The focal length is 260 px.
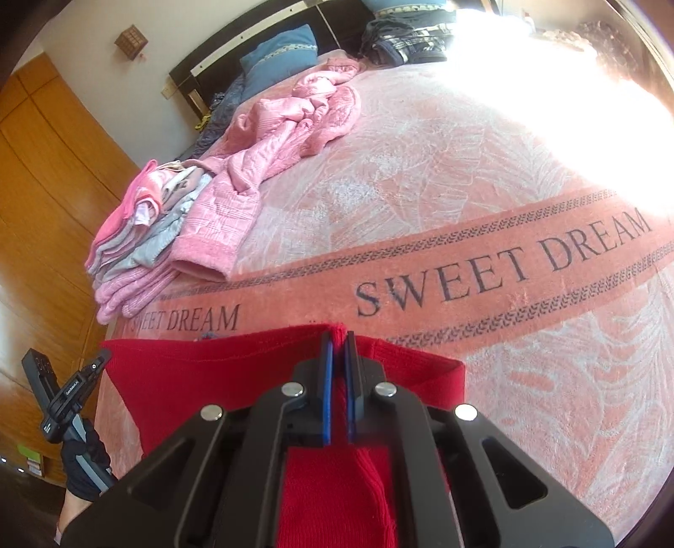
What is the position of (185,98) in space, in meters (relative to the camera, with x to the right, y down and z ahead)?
(-1.009, -1.167, 1.167)

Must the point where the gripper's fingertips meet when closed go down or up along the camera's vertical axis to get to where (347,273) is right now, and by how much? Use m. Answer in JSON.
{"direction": "up", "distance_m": 0.040}

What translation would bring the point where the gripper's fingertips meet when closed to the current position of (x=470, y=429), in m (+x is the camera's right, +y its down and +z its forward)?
(0.037, 0.008, -0.072)

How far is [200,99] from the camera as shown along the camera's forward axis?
1182mm

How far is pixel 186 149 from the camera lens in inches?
60.27

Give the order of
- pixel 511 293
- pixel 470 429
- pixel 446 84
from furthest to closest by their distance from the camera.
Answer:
1. pixel 446 84
2. pixel 511 293
3. pixel 470 429

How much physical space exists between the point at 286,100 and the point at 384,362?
0.650m

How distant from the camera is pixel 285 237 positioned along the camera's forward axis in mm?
386

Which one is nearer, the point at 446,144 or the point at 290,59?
the point at 446,144

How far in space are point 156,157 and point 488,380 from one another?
7.764 feet

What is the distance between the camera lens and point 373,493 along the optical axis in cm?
14.8

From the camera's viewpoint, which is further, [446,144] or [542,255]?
[446,144]

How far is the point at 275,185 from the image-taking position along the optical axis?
1.630 feet

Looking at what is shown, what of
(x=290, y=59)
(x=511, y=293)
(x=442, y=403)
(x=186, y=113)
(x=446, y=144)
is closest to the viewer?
(x=442, y=403)

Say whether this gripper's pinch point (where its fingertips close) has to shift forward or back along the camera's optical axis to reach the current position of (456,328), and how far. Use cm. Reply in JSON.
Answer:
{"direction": "forward", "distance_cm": 8.5}

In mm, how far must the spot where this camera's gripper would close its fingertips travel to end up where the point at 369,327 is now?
128

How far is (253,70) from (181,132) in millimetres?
869

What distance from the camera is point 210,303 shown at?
38.4cm

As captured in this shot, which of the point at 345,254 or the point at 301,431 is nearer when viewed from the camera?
the point at 301,431

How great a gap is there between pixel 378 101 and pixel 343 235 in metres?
0.457

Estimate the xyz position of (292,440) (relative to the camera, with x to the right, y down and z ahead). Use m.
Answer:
(-0.014, 0.050, 0.066)

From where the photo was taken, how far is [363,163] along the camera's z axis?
412 mm

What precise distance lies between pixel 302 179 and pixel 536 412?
493mm

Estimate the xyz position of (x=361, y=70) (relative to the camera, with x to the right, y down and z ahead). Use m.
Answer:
(0.091, -0.815, 0.783)

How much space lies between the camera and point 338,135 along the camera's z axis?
48.3 centimetres

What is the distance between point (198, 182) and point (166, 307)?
0.270 metres

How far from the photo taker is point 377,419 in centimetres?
7.0
